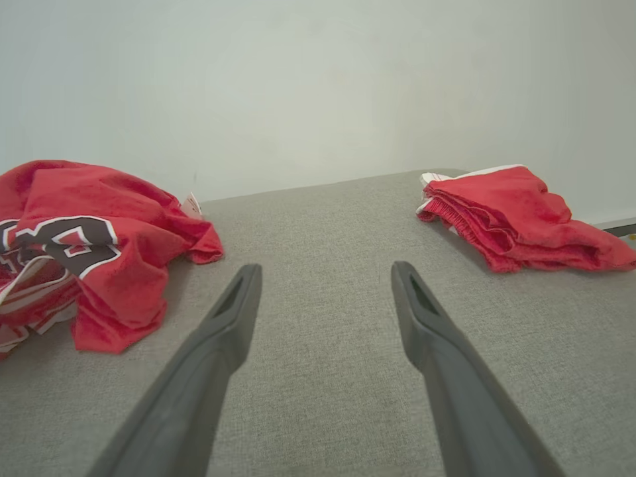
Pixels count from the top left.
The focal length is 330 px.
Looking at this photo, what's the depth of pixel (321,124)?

62.8 cm

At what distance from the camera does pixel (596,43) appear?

60.4 cm

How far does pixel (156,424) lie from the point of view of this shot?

5.9 cm

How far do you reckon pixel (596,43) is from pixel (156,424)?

89.3 cm

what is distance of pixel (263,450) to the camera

16.9 cm

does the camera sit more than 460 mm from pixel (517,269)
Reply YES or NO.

NO

